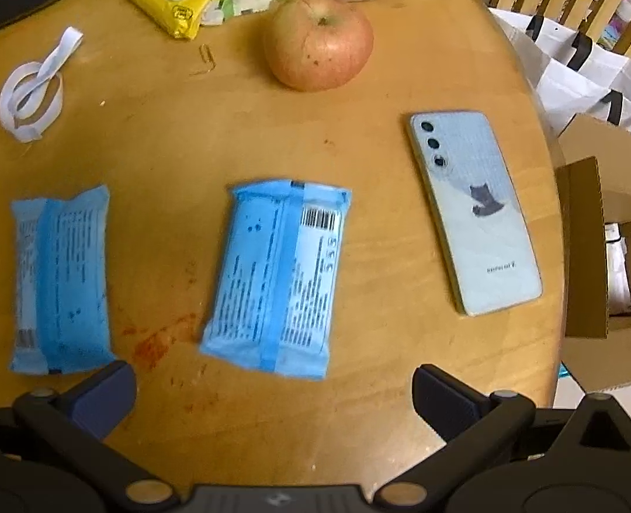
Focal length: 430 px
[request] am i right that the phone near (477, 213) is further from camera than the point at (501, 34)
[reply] no
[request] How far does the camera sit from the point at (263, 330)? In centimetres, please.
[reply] Estimated at 25.8 centimetres.
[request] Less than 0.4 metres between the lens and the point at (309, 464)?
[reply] yes
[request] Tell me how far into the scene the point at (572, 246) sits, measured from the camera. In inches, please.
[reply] 13.6 inches.
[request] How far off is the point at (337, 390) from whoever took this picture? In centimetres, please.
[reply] Its depth is about 26.8 centimetres.
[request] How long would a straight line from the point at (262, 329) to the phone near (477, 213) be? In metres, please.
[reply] Around 0.173 metres.
